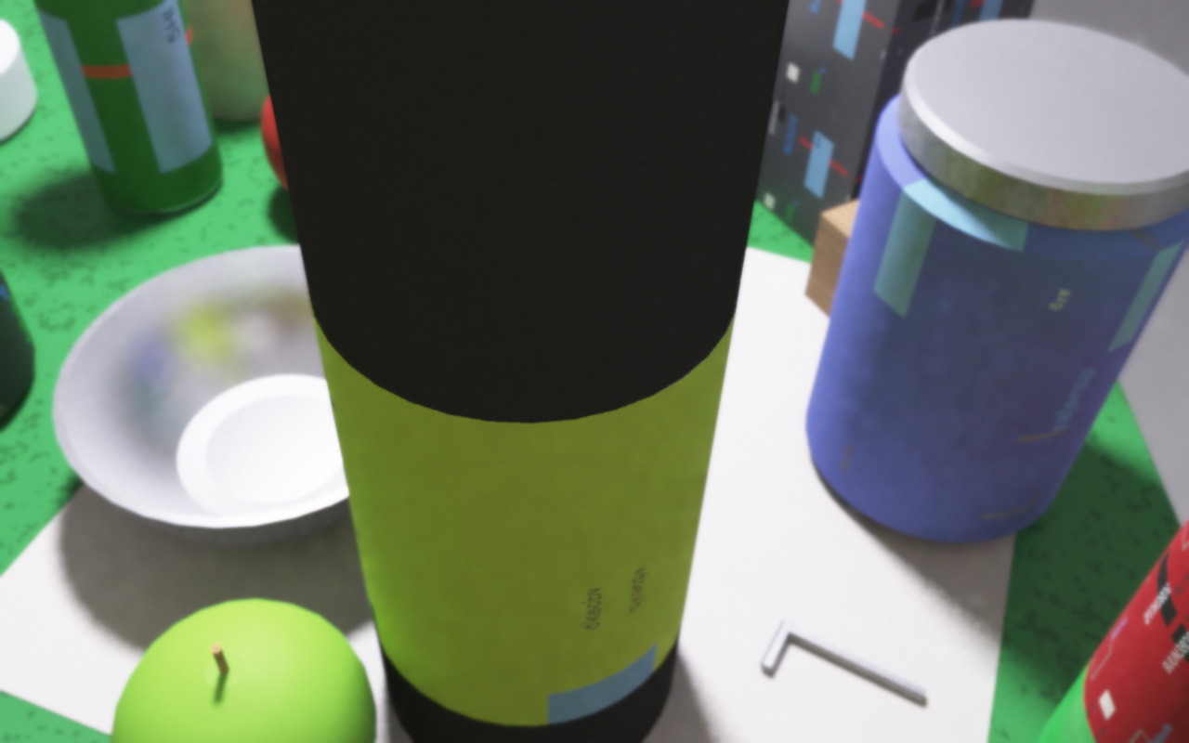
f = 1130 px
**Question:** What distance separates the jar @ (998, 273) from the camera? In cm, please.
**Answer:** 29.1

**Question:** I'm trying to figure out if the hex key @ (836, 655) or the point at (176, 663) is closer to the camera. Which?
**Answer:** point at (176, 663)

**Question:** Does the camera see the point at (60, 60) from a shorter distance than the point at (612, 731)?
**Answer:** No

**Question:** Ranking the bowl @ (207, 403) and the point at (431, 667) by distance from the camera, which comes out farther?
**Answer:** bowl @ (207, 403)

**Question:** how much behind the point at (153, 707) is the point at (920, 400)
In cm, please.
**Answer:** 6.6

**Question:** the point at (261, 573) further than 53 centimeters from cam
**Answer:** No

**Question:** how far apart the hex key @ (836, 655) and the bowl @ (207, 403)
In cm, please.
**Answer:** 23.2

